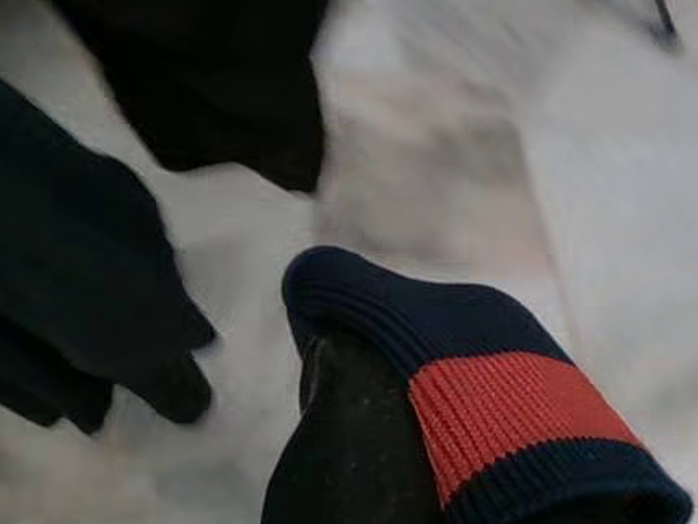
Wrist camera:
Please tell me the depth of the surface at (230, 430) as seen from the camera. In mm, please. Its depth is about 833 mm.
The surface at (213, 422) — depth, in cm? It's about 84.0 cm away.
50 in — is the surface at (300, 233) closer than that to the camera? Yes
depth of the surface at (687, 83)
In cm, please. Depth: 93.4 cm.
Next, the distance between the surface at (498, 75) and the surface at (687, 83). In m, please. Around 0.267 m.
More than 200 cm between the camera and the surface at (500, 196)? No
